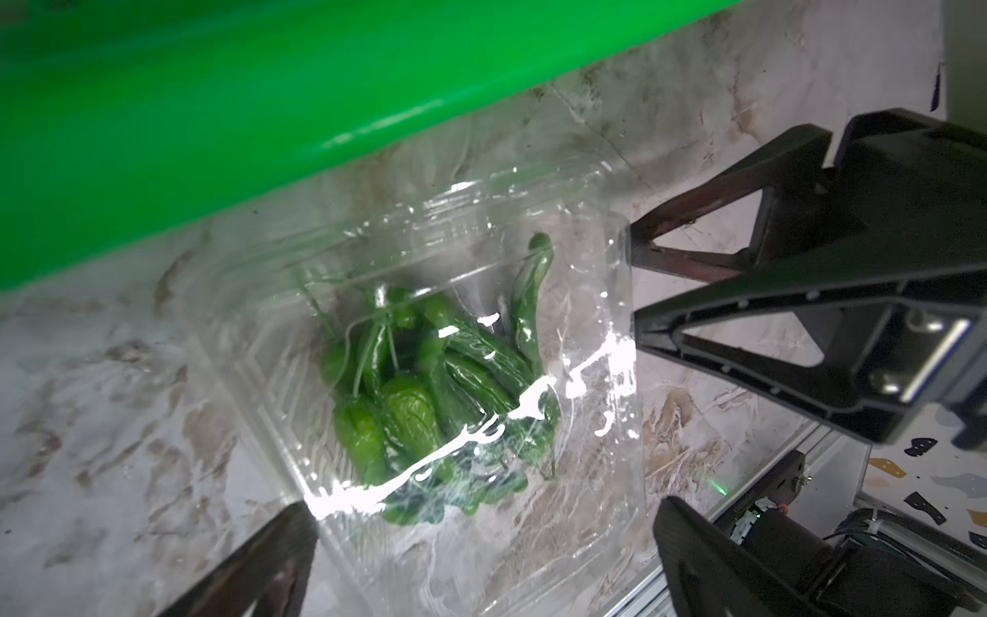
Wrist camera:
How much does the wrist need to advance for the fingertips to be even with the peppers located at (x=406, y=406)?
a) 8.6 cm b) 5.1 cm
b
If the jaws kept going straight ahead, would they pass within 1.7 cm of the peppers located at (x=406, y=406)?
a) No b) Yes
a
